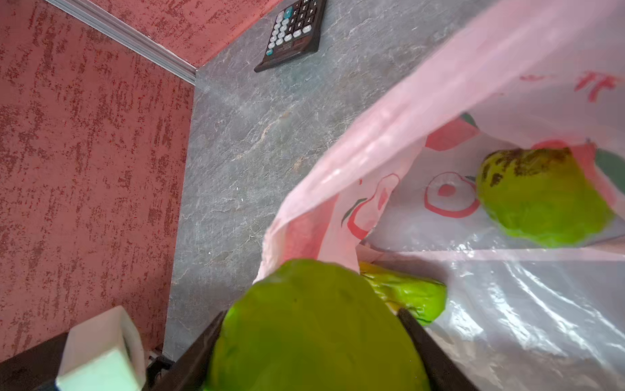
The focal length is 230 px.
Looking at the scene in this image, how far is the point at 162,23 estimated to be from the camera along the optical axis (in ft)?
1.833

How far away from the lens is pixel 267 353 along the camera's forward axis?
6.2 centimetres

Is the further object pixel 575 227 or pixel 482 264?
pixel 482 264

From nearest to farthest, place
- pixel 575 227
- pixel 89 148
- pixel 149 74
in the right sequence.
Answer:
1. pixel 575 227
2. pixel 89 148
3. pixel 149 74

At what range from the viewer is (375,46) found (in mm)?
325

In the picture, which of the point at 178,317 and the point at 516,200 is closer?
the point at 516,200

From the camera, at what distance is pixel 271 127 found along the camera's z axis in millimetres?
430

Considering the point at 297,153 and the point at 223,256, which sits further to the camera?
the point at 223,256

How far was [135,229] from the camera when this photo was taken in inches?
22.08

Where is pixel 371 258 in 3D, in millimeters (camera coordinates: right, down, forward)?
(71, 71, 278)

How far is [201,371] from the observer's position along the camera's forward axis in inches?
2.53

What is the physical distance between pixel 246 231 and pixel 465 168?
13.74 inches

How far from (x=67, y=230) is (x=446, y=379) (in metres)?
0.676

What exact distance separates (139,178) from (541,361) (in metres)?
0.757

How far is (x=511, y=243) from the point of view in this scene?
20.7cm

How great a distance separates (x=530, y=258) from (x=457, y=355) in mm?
105

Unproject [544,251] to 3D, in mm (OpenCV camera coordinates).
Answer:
(196, 44, 194)

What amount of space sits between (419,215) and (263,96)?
365mm

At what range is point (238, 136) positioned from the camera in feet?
1.606

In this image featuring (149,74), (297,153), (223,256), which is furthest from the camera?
(149,74)

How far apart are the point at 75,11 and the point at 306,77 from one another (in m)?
0.562

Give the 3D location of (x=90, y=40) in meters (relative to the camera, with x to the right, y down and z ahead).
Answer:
(-0.521, -0.341, 0.524)

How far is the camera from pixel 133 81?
0.589 metres
